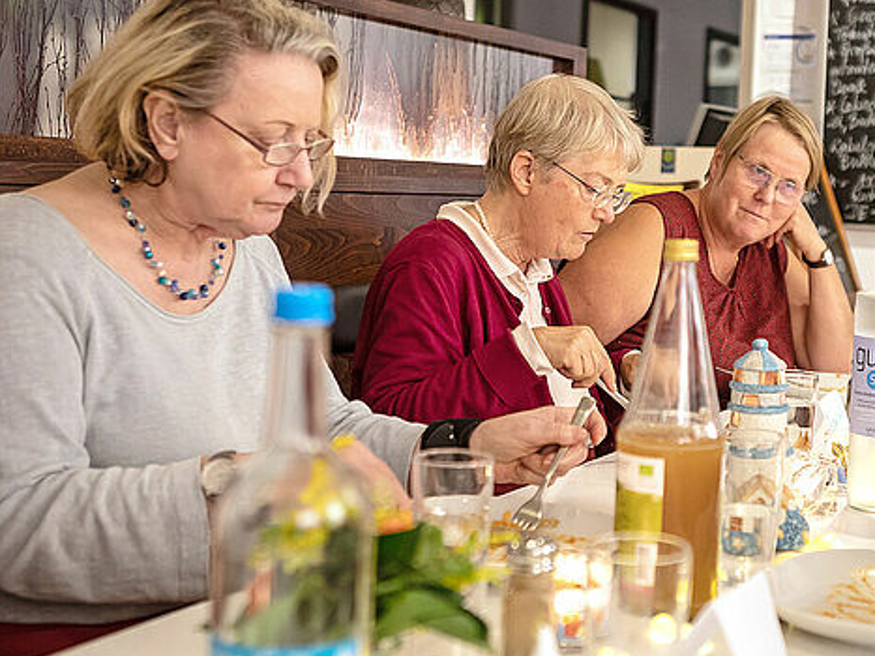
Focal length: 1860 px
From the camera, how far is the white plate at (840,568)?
1.64 m
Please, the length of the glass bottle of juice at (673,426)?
0.30 m
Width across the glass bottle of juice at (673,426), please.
0.08 m
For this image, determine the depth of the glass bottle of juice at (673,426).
1.52 m
